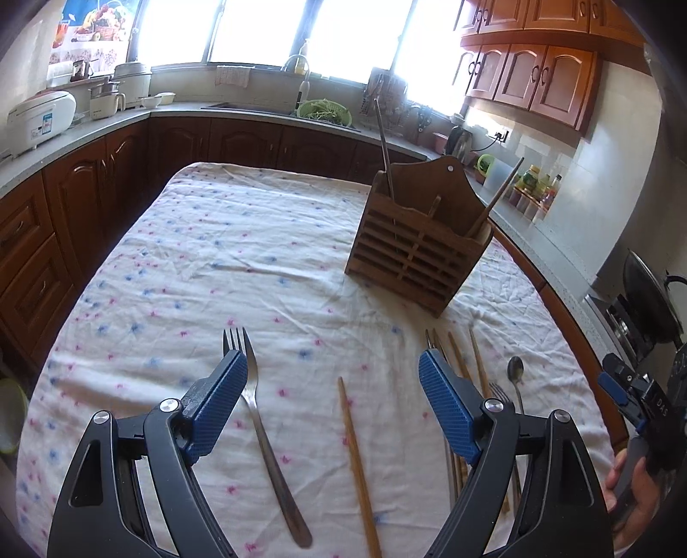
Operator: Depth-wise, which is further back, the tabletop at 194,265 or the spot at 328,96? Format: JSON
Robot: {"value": "spot at 328,96"}
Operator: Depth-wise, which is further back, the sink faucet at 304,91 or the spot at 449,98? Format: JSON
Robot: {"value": "spot at 449,98"}
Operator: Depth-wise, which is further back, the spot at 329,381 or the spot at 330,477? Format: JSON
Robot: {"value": "spot at 329,381"}
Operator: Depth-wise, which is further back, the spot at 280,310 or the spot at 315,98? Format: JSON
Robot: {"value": "spot at 315,98"}
